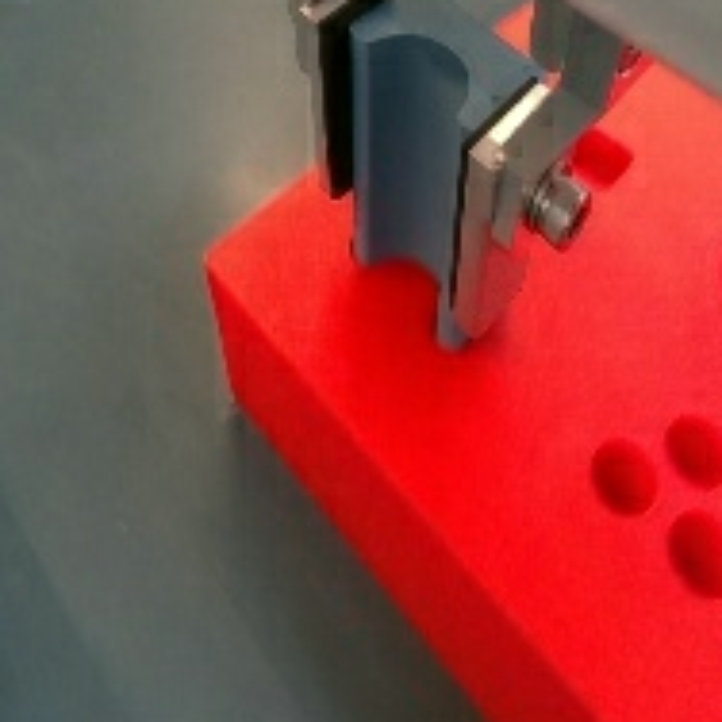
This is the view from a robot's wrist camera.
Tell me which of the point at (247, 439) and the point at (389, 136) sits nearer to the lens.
The closer one is the point at (389, 136).
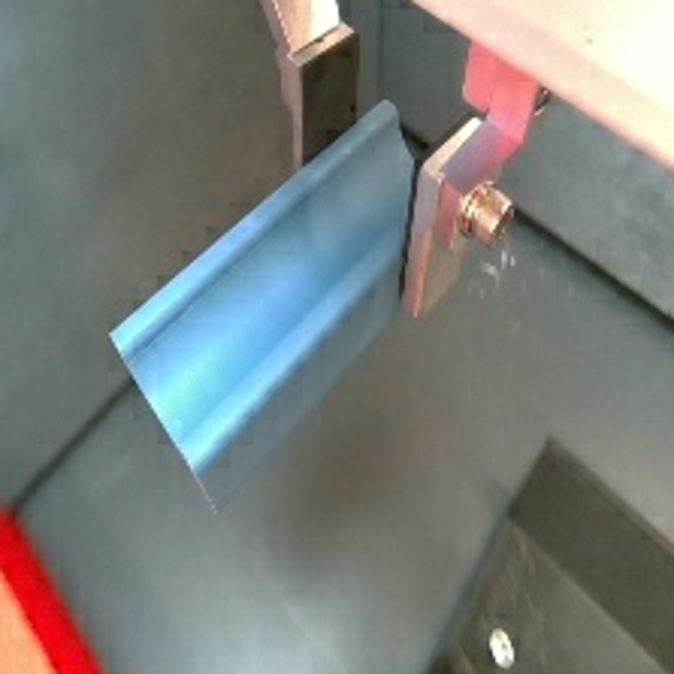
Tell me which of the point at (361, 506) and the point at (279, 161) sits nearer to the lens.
The closer one is the point at (361, 506).
